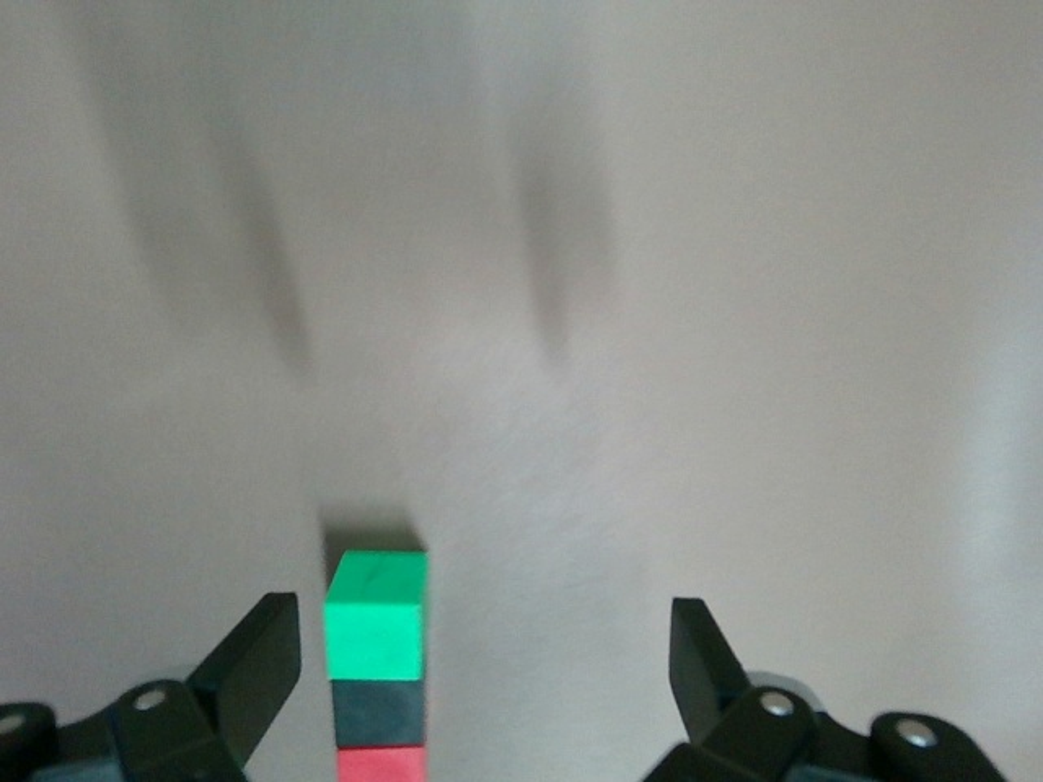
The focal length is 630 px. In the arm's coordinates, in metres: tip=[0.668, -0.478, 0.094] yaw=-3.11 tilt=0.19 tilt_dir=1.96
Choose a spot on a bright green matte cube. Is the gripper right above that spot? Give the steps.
Bright green matte cube: at (375, 598)
Where the gripper would land: (484, 482)
Error right in the image ≈ -0.042 m
Error up in the image ≈ -0.031 m
Image right, in the arm's axes = (cos(yaw), sin(yaw)) = (cos(-3.11), sin(-3.11)) = (-1.000, -0.032)
Image up, in the arm's axes = (-sin(yaw), cos(yaw)) = (0.032, -1.000)
Move = error right * image right + error up * image up = -0.042 * (-1.000, -0.032) + (-0.031) * (0.032, -1.000) = (0.041, 0.032) m
Goal = tip + move = (0.668, -0.478) + (0.041, 0.032) = (0.709, -0.446) m
Distance to move = sqrt(0.041^2 + 0.032^2) = 0.052 m
Lined up (within 0.02 m)? 0.052 >= 0.02, so no
